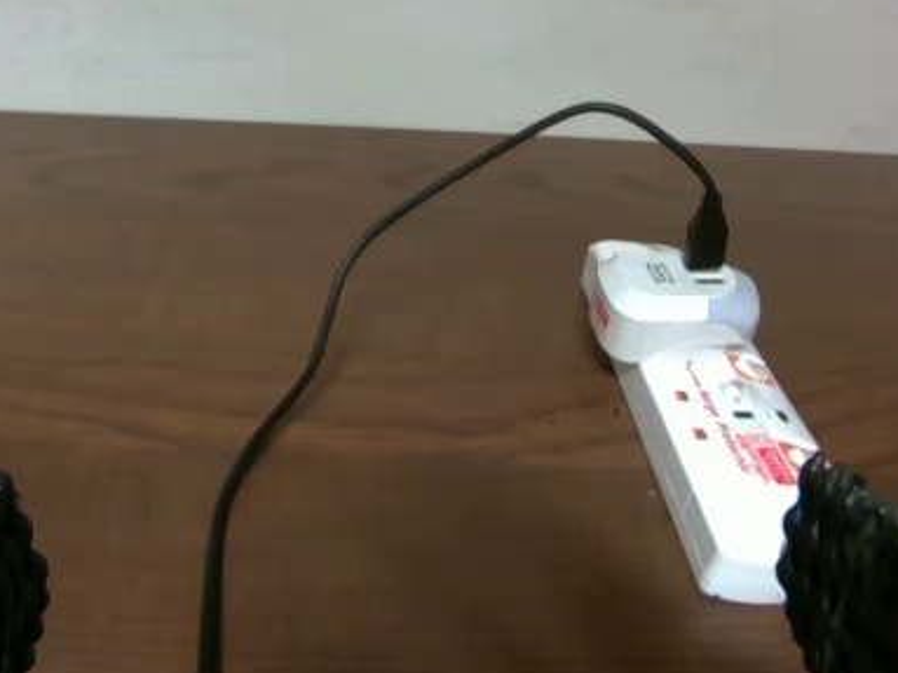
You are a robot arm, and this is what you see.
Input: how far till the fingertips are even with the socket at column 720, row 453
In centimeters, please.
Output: Around 16.4 cm
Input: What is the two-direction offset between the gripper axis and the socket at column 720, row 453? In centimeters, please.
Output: 12.2 cm right and 10.7 cm down
